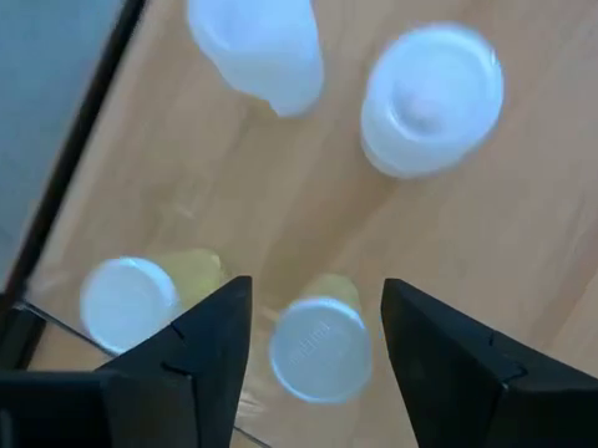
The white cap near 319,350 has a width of 0.026 metres.
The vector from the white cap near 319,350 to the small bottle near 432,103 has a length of 0.068 metres.
